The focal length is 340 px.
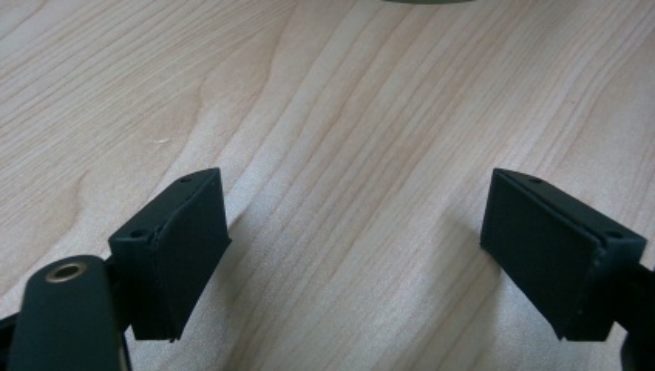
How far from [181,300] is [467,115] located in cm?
10.9

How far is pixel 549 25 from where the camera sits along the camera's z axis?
14.2 cm

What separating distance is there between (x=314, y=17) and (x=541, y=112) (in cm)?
9.8

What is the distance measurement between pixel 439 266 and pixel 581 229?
4.2cm

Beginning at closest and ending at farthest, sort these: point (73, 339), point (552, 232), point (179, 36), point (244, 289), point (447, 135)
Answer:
point (73, 339), point (552, 232), point (244, 289), point (447, 135), point (179, 36)

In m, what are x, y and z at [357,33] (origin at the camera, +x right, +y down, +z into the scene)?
(0.013, -0.064, 0.140)

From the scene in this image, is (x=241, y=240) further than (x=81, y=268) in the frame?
Yes

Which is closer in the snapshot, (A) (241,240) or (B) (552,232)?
(B) (552,232)

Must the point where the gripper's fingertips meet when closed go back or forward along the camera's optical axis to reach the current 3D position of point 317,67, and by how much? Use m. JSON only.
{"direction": "forward", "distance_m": 0.018}

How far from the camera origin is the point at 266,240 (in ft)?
0.334

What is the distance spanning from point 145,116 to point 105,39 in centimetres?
4.8

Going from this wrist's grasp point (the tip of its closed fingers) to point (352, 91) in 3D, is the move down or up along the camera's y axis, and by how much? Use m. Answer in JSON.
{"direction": "up", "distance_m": 0.043}

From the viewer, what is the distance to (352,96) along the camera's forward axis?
0.125 meters

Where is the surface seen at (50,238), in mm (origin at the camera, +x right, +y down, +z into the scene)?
(-85, 16, 102)

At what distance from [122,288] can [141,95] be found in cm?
8.9

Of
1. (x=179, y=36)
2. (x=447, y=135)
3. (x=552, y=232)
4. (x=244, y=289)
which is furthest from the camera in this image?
(x=179, y=36)

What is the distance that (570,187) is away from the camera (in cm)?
10.9

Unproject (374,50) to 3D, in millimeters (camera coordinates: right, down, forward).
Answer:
(19, -55, 136)

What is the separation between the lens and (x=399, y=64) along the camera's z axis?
0.435 feet

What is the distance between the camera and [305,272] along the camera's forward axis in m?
0.098

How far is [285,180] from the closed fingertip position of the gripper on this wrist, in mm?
26

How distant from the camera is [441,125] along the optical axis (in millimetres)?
120

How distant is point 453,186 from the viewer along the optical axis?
0.109 meters

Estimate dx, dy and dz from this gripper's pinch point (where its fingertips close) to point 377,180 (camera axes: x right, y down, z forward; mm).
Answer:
(7, -9, -3)

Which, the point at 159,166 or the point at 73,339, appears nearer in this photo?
the point at 73,339

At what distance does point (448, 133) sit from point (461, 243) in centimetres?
4.0

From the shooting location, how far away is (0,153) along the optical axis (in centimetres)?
11.5
